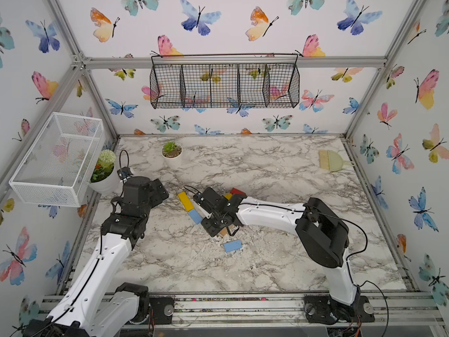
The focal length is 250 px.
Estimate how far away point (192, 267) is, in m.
0.841
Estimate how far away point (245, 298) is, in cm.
78.6
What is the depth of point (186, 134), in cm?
126.7
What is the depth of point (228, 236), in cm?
90.8
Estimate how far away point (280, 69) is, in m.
0.956
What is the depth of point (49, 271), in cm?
81.0
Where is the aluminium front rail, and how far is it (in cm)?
(424, 308), 76.8 cm
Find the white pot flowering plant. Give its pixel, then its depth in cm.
(105, 177), 95.9 cm
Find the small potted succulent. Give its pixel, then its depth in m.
(171, 152), 1.056 m
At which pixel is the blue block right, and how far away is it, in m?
(234, 245), 0.880 m
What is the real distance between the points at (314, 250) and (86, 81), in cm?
102.2
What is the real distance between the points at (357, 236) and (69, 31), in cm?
127.0
